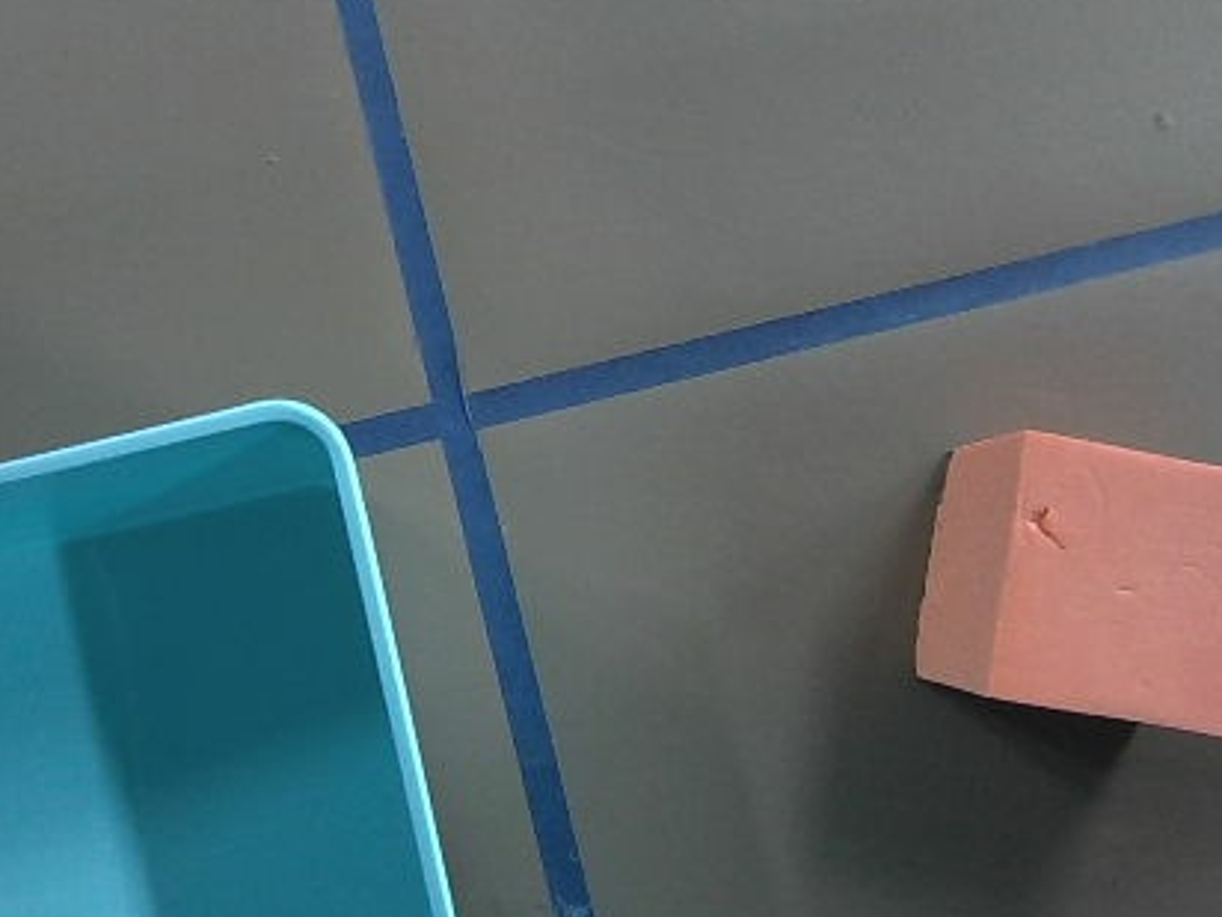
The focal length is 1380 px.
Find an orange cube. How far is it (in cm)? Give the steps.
Location: (1101, 577)
Endpoints: (1085, 710), (1129, 450)
Span in the image = sqrt((1129 - 1085)**2 + (710 - 450)**2) = 264 px
Actual span ~ 5.9 cm
Depth = focal length * actual span / span in the image = 1380 * 5.9 / 264 = 30.8 cm
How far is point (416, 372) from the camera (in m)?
0.368
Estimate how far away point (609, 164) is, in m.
0.373
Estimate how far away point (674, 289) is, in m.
0.371
